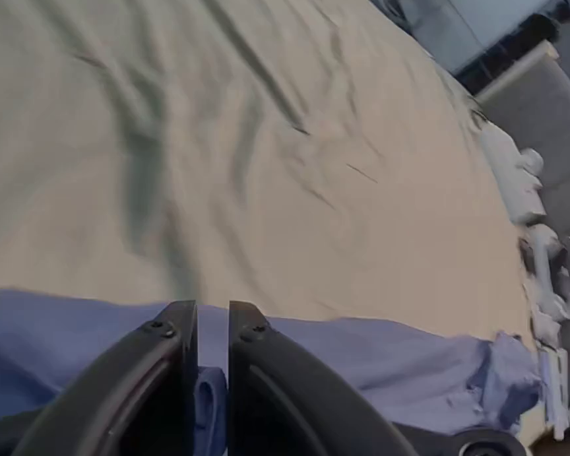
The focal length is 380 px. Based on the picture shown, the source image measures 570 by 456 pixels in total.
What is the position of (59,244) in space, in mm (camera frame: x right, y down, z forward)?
(-123, 14, 182)

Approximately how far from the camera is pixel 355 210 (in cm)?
39.7

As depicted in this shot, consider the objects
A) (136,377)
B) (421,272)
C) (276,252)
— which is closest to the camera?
(136,377)

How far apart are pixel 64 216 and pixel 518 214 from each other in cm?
101.8

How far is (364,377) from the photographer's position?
11.13 inches

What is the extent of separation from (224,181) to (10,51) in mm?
189

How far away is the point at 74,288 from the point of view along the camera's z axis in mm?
181

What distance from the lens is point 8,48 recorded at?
18.9cm

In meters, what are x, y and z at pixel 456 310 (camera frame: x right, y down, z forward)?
(0.229, 0.118, 0.474)

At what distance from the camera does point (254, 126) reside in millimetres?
336

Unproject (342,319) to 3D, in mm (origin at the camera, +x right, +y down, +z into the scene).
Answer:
(49, 77, 311)

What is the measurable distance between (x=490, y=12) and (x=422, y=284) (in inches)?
126.04

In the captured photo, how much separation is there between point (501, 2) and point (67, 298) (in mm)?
3536

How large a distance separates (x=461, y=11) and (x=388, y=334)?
11.768 ft

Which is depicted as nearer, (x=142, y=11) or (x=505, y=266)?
(x=142, y=11)

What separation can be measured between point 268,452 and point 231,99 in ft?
0.998

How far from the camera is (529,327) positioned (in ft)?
2.312

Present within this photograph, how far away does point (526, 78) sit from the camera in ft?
3.749

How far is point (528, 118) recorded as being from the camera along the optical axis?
1110 millimetres

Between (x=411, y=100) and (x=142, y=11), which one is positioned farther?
(x=411, y=100)

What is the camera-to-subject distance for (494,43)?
96.28 inches

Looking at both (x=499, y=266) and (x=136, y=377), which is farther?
(x=499, y=266)

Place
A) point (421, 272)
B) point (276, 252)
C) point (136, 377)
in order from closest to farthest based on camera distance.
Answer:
point (136, 377) → point (276, 252) → point (421, 272)
